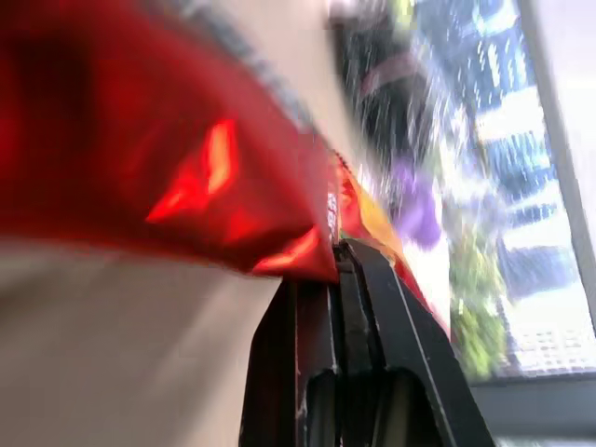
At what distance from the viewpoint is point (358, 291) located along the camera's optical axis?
6.6 cm

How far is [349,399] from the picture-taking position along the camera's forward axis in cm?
5.8

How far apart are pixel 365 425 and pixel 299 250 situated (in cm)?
3.1

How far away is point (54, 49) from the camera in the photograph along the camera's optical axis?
7.8cm

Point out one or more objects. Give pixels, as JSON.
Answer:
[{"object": "red foil snack packet", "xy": [186, 158]}]

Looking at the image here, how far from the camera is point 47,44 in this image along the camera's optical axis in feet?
0.254

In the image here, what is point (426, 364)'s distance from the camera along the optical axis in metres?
0.056

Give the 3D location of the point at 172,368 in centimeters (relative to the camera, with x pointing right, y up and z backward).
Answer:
(-3.1, -3.8, -9.6)

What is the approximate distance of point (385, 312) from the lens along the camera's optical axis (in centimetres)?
6.2

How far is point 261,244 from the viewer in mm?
67

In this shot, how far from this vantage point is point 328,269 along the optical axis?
0.067 meters

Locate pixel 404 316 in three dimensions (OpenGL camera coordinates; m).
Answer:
(0.019, -0.016, -0.063)
